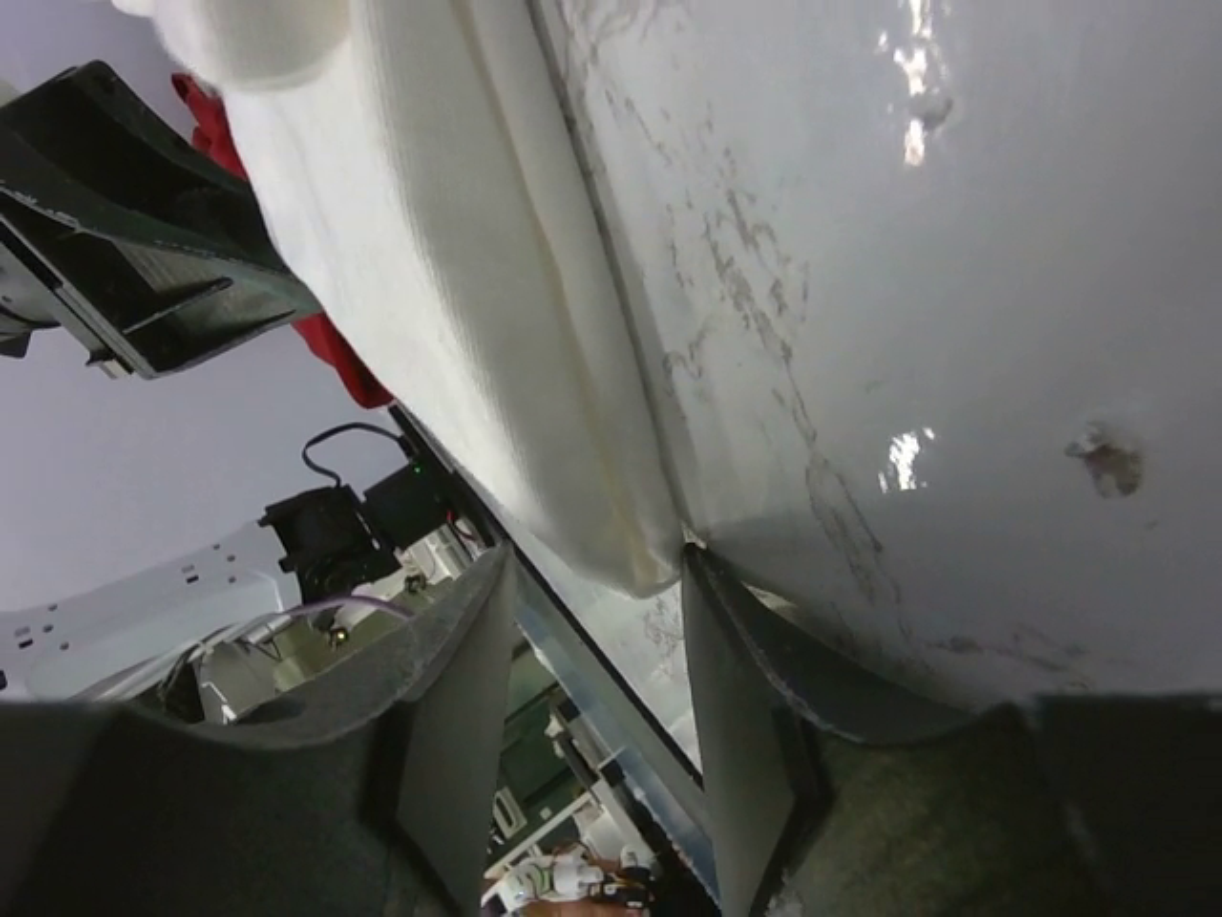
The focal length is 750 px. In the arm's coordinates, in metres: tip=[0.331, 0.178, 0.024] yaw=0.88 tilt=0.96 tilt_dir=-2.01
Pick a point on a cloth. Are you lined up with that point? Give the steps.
Cloth: pixel (434, 218)
Where the gripper would land, going straight down: (664, 518)
Offset right in the picture ≈ -0.026 m
Offset up in the picture ≈ 0.073 m
Picture right, in the arm's axes = (cos(yaw), sin(yaw)) = (cos(0.88), sin(0.88)) = (0.637, 0.771)
Picture up, in the arm's axes = (-sin(yaw), cos(yaw)) = (-0.771, 0.637)
Move = offset right × picture right + offset up × picture up = -0.026 × (0.637, 0.771) + 0.073 × (-0.771, 0.637) = (-0.073, 0.026) m
Target = tip + move = (0.331, 0.178) + (-0.073, 0.026) = (0.258, 0.204) m
Length of the move = √((-0.073)² + 0.026²) = 0.077 m
Lined up (within 0.02 m)? 0.077 ≥ 0.02, so no
